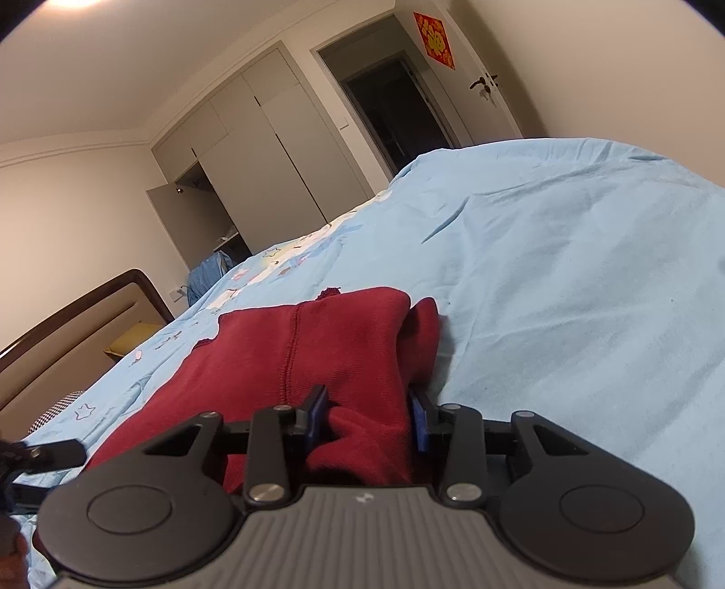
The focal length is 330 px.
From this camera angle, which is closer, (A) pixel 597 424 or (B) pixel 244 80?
(A) pixel 597 424

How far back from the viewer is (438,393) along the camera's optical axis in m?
0.140

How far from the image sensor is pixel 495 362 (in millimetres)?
139

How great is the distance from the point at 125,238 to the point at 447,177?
270.5 centimetres

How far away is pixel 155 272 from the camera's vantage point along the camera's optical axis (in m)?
2.445

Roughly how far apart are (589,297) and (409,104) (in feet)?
14.764

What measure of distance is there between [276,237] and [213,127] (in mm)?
1284

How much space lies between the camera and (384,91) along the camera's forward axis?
11.943 ft

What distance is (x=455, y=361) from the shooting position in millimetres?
152

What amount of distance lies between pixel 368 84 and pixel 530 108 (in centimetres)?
241.9

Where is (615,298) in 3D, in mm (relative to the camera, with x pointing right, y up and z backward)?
(109, 6, -116)

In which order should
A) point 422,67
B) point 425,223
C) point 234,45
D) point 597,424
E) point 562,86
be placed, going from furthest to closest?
1. point 422,67
2. point 234,45
3. point 562,86
4. point 425,223
5. point 597,424

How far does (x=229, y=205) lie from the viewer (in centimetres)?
290.0

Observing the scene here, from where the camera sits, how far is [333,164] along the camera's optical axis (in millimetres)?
2670

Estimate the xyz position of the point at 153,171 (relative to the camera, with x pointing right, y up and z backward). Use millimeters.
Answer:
(-2144, 1428, -2702)

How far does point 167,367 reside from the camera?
58.2 cm

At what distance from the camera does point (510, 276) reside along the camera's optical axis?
18.4cm

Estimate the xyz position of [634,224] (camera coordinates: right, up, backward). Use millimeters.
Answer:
(153, 50, -139)

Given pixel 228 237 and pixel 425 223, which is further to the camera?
pixel 228 237

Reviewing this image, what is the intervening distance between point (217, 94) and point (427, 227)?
10.472 ft

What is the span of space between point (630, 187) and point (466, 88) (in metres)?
2.349

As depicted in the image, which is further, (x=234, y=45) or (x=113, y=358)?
(x=234, y=45)

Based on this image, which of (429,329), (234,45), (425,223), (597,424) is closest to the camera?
(597,424)
